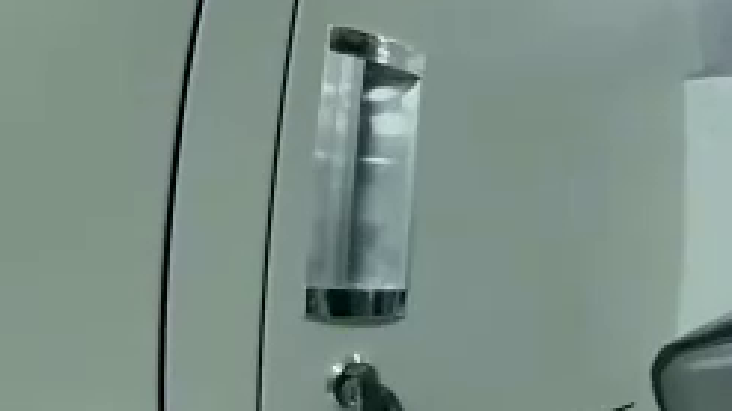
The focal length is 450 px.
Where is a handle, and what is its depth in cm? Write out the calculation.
Position in the image: (370, 81)
Edge pixels: (354, 319), (373, 34)
Apparent size = sqrt((373 - 354)^2 + (319 - 34)^2) = 286 px
True size: about 10.8 cm
Distance = focal length * true size / apparent size = 450 * 10.8 / 286 = 17.0 cm
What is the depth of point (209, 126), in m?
0.132
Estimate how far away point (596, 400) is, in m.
0.252
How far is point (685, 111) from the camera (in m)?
0.312
